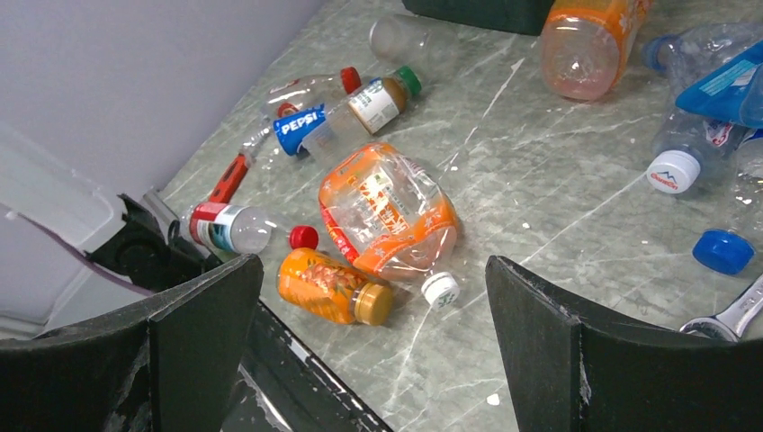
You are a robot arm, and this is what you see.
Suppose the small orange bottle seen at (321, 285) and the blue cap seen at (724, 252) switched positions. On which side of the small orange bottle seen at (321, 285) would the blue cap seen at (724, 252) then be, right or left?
Left
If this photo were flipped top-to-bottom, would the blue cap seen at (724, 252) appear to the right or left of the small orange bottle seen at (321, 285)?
Right
